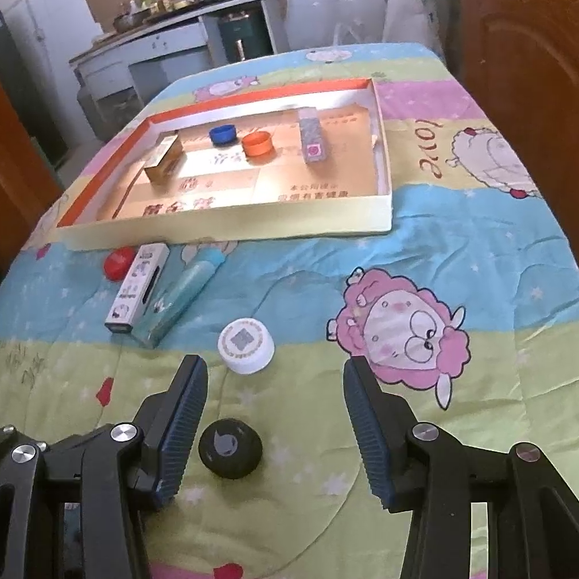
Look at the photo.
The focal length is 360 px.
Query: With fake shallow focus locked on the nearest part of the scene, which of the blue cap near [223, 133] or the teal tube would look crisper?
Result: the teal tube
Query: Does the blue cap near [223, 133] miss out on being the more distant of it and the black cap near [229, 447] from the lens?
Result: no
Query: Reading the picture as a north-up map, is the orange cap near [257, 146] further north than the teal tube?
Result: yes
